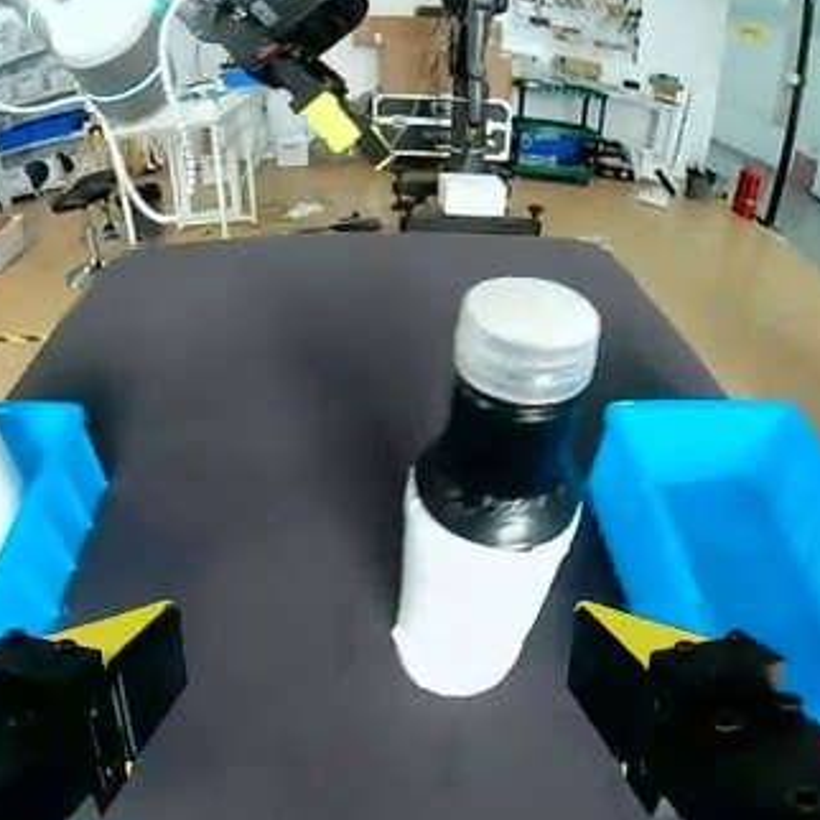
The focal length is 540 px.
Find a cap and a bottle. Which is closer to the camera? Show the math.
Cap: at (528, 337), depth: about 13.4 cm
Bottle: at (495, 492), depth: about 16.3 cm
Compare the depths: 13.4 < 16.3
Closer: cap
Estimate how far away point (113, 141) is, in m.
0.480
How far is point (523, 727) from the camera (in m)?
0.235
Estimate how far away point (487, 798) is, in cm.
20.7
